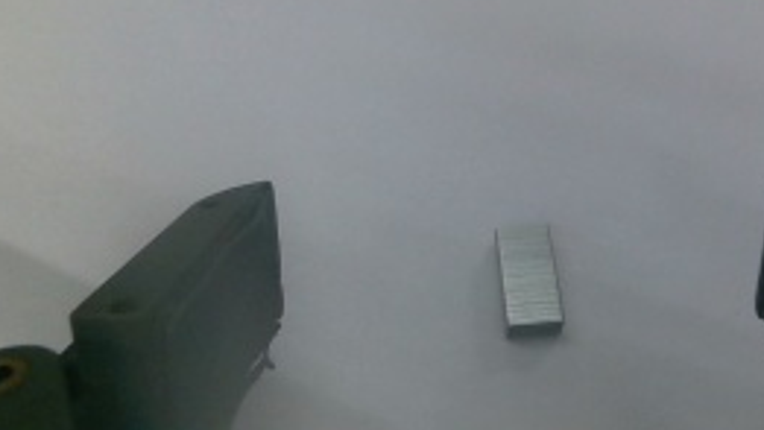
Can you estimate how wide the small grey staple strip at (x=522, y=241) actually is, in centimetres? I'd estimate 1.1 centimetres.
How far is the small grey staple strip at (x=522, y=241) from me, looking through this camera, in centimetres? Depth: 14.9 centimetres.
